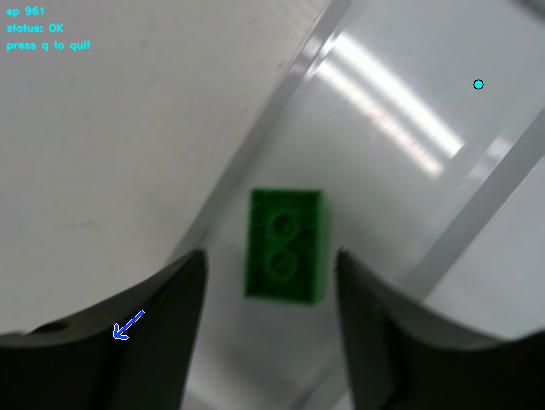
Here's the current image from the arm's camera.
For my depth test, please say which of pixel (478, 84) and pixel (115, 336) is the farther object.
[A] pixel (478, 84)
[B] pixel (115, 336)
A
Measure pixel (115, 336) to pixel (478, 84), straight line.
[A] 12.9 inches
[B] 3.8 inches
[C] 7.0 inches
C
